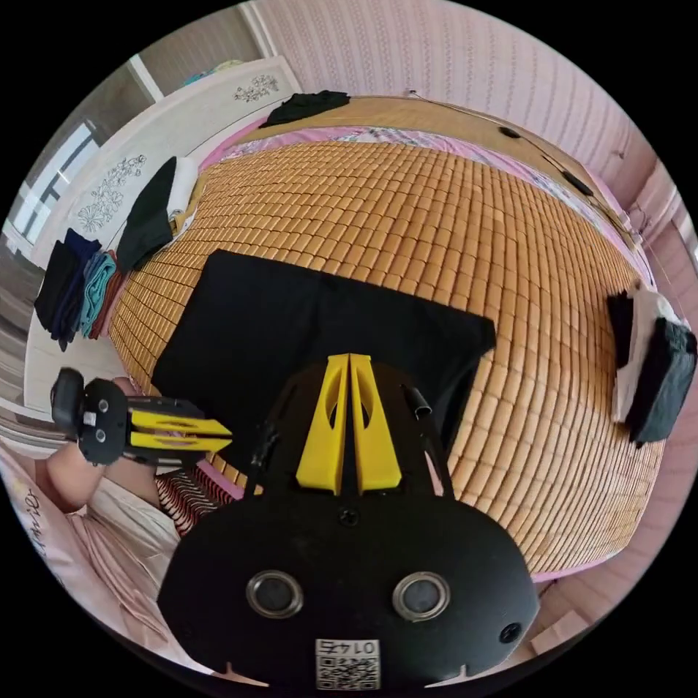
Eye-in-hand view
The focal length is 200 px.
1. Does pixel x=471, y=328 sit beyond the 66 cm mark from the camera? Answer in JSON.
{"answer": false}
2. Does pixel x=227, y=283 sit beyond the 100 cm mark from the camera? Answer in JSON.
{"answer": false}
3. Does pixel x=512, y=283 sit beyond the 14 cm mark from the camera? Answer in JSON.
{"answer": true}
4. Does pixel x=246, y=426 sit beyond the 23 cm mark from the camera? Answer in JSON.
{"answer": true}
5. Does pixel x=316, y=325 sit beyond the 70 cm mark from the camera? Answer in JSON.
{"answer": false}
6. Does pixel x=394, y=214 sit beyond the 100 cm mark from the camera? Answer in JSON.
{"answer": false}
